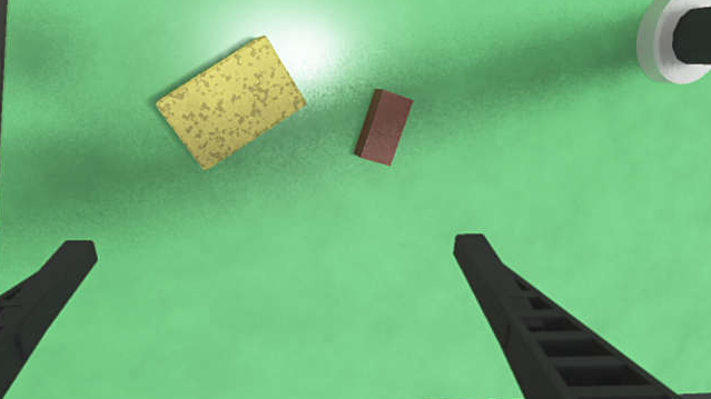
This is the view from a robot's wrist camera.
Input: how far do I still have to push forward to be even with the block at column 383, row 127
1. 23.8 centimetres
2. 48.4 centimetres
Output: 1.
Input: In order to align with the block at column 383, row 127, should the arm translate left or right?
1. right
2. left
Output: 1.
